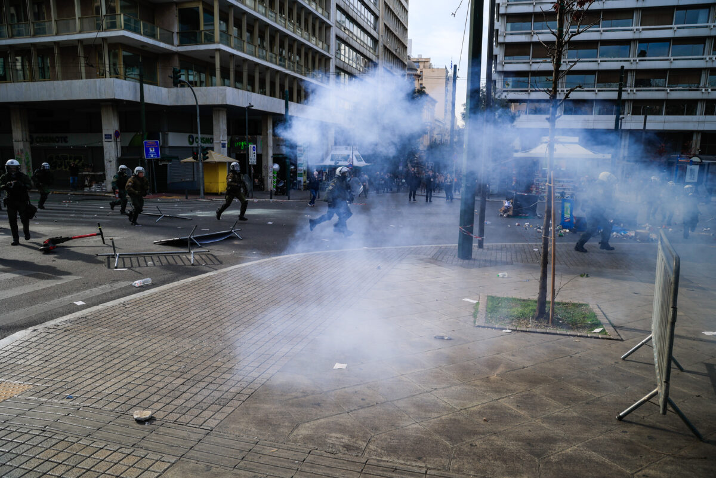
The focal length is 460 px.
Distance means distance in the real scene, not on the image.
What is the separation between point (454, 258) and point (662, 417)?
6206 millimetres

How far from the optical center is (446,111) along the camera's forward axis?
1916 cm

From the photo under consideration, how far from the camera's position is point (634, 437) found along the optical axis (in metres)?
3.24

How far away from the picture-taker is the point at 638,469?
9.43 feet

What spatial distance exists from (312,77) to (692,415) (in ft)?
104

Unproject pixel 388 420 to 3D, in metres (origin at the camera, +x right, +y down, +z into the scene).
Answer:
(0.23, 1.36, 3.45)

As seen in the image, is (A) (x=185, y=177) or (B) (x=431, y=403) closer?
(B) (x=431, y=403)

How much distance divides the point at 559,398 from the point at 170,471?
2975 mm

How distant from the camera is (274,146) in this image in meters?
35.3

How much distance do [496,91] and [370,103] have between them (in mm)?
14792

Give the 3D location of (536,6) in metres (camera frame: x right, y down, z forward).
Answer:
(15.41, -20.05, 39.94)

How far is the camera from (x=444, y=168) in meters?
29.1

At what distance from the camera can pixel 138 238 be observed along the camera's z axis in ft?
38.1

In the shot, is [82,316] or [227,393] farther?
[82,316]

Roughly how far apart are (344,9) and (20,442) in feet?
113

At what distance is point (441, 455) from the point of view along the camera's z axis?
9.91 ft

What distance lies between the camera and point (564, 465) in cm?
292

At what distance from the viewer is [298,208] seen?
67.2 ft

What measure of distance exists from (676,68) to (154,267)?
4891cm

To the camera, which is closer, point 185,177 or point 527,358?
point 527,358

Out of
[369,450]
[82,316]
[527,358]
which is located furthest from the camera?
[82,316]

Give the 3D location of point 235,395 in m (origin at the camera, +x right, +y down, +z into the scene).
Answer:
(-1.01, 1.29, 3.81)

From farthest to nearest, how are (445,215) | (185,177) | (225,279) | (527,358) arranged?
(185,177) → (445,215) → (225,279) → (527,358)
